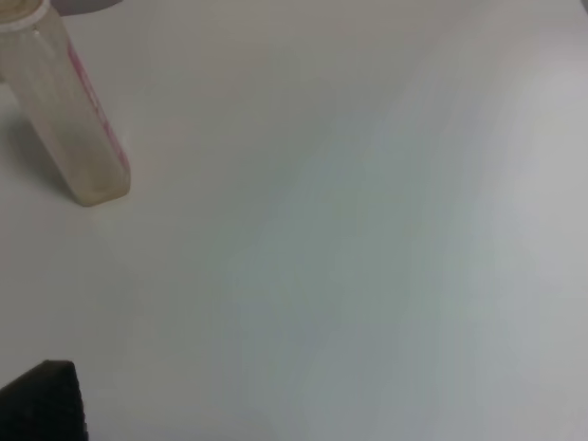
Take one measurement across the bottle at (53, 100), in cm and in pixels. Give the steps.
True size: about 3.9 cm
Endpoints: (26, 114), (89, 83)
Size in pixels = sqrt((89 - 26)^2 + (114 - 83)^2) = 70 px
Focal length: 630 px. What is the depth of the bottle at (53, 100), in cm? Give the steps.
Distance from the camera = focal length * true size / size in pixels = 630 * 3.9 / 70 = 35.1 cm
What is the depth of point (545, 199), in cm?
43.0
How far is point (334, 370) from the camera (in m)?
0.358
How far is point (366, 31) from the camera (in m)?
0.558
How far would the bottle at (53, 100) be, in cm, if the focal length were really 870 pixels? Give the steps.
Distance from the camera = focal length * true size / size in pixels = 870 * 3.9 / 70 = 48.5 cm
